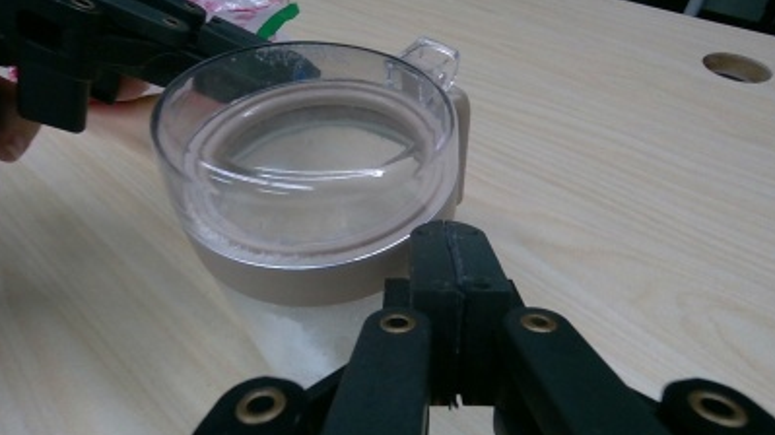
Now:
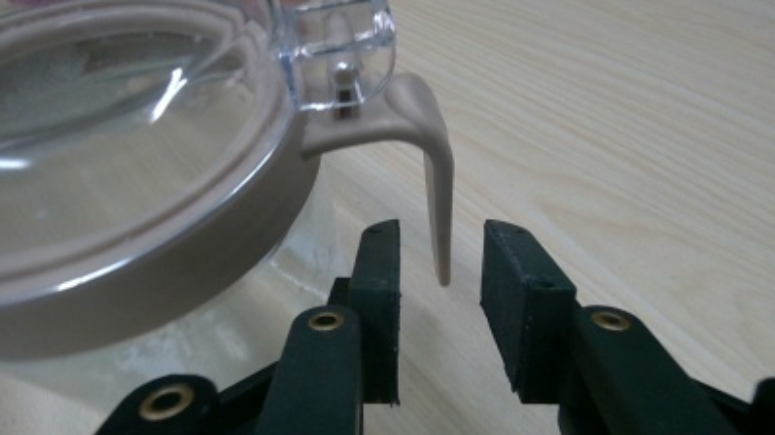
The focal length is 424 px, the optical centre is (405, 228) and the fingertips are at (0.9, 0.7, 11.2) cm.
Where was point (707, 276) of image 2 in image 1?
[654, 284]
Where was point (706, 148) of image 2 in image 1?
[640, 181]
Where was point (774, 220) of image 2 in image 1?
[696, 234]
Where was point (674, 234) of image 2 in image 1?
[625, 252]
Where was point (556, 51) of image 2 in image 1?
[513, 107]
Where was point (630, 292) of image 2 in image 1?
[598, 303]
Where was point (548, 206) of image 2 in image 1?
[525, 240]
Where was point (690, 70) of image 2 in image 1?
[621, 117]
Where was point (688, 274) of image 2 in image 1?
[639, 284]
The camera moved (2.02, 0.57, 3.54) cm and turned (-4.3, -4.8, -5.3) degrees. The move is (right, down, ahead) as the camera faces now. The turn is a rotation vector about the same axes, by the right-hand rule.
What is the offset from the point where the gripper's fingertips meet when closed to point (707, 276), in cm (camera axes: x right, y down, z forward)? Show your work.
In image 1: (654, 284)
Lens distortion: small
Without the rotation = (654, 284) rotated by (4.3, 4.8, 5.3) degrees = (696, 279)
Parallax in x = 696 − 707 = -11 px
Pixels from centre = 696 − 405 = 291 px
Depth = (focal length × move right − pixels from centre × move ahead) / parallax = (424 × 2.02 − 291 × 3.54) / (-11) = (856.48 − 1030.14) / (-11) = -173.66 / (-11) = 15.8 cm
Right of the camera = (x − centre x) × depth / focal length = (707 − 405) × 15.8 / 424 = 11.3 cm
Down from the camera = (y − centre y) × depth / focal length = (276 − 228) × 15.8 / 424 = 1.8 cm
Offset = (right, down, depth) − fingertips = (11.3, 1.8, 15.8) − (0.9, 0.7, 11.2) = (10.4, 1.1, 4.6) cm
Between the fingers? no
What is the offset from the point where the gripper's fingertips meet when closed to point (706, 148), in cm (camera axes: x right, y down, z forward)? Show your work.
In image 1: (640, 181)
Lens distortion: small
Without the rotation = (640, 181) rotated by (4.3, 4.8, 5.3) degrees = (697, 170)
Parallax in y = 170 − 148 = 22 px
Pixels from centre = 170 − 228 = -58 px
Depth = (focal length × move down − pixels from centre × move ahead) / parallax = (424 × 0.57 − (-58) × 3.54) / 22 = (241.68 − (-205.32)) / 22 = 447 / 22 = 20.3 cm
Right of the camera ≈ 14.6 cm
Down from the camera ≈ -3.9 cm
Offset = (right, down, depth) − fingertips = (14.6, -3.9, 20.3) − (0.9, 0.7, 11.2) = (13.7, -4.6, 9.1) cm
Between the fingers? no
